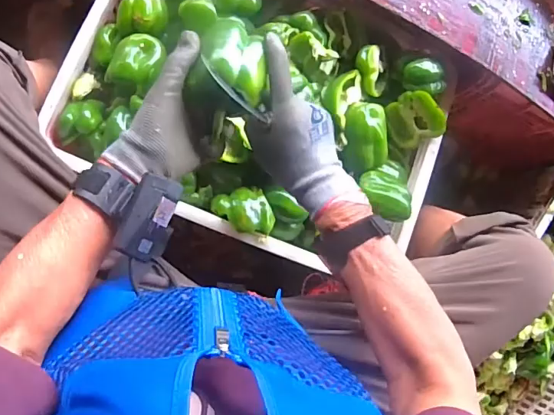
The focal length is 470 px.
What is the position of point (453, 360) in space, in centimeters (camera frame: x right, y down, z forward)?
(14.9, 12.4, 35.8)

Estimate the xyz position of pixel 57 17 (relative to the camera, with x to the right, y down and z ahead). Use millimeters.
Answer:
(-436, -391, 828)

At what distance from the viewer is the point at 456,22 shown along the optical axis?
580mm

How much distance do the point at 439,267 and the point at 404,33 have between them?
0.32m

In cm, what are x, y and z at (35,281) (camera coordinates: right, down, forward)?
(-18.6, 5.8, 32.9)

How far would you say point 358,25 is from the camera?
2.011 ft

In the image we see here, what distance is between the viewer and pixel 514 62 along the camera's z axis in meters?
0.59

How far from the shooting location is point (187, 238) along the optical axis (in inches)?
35.25

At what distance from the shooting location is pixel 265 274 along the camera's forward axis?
2.937 feet

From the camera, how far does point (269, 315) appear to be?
334 millimetres

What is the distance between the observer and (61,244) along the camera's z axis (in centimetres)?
34.9

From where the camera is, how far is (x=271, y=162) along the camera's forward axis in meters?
0.45

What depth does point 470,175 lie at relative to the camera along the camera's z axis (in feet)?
3.00
